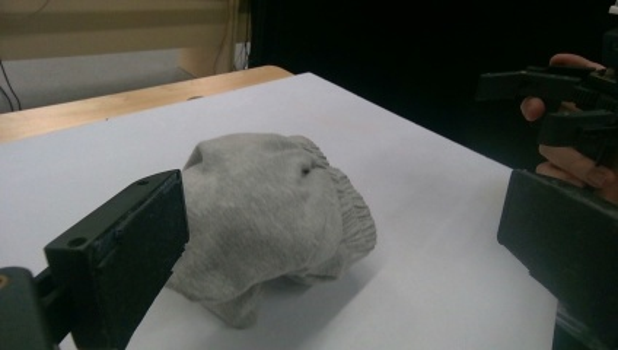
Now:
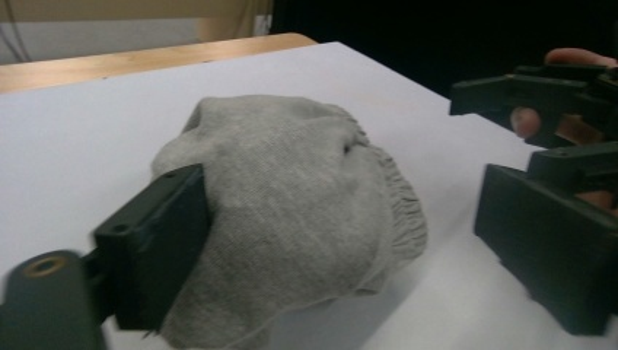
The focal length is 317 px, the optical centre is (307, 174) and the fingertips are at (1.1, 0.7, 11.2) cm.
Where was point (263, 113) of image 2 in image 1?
[244, 151]
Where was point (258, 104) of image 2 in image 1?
[240, 144]
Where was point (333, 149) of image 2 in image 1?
[292, 172]
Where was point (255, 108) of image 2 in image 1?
[238, 148]
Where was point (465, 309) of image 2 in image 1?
[415, 292]
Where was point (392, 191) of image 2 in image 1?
[345, 201]
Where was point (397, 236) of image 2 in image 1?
[350, 235]
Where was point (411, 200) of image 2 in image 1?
[361, 207]
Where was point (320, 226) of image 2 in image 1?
[283, 220]
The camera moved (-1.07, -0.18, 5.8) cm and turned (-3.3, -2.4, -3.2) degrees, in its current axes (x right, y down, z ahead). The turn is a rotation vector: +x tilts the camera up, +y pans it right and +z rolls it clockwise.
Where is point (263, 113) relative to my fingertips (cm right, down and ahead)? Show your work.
Same point in image 1: (244, 151)
Lens distortion: small
Corrected for the turn = (244, 151) rotated by (3.3, 2.4, 3.2) degrees = (259, 130)
Shift in y = 130 - 113 = 17 px
Pixels from centre = 130 - 174 = -44 px
Depth = (focal length · move down - pixels from centre · move ahead) / shift = (317 · (-0.18) - (-44) · 5.8) / 17 = (-57.06 - (-255.2)) / 17 = 198.14 / 17 = 11.7 cm
Right of the camera = (x - centre x) · depth / focal length = (263 - 307) · 11.7 / 317 = -1.6 cm
Down from the camera = (y - centre y) · depth / focal length = (113 - 174) · 11.7 / 317 = -2.3 cm
Offset = (right, down, depth) - fingertips = (-1.6, -2.3, 11.7) - (1.1, 0.7, 11.2) = (-2.7, -3.0, 0.5) cm
Between the fingers? no
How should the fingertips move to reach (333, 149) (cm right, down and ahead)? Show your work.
Same point in image 1: (292, 172)
Lens distortion: small
Corrected for the turn = (292, 172) rotated by (3.3, 2.4, 3.2) degrees = (306, 153)
Shift in x = 306 - 333 = -27 px
Pixels from centre = 306 - 307 = -1 px
Depth = (focal length · move right - pixels from centre · move ahead) / shift = (317 · (-1.07) - (-1) · 5.8) / (-27) = (-339.19 - (-5.8)) / (-27) = -333.39 / (-27) = 12.3 cm
Right of the camera = (x - centre x) · depth / focal length = (333 - 307) · 12.3 / 317 = 1.0 cm
Down from the camera = (y - centre y) · depth / focal length = (149 - 174) · 12.3 / 317 = -1.0 cm
Offset = (right, down, depth) - fingertips = (1.0, -1.0, 12.3) - (1.1, 0.7, 11.2) = (-0.1, -1.7, 1.1) cm
Between the fingers? no
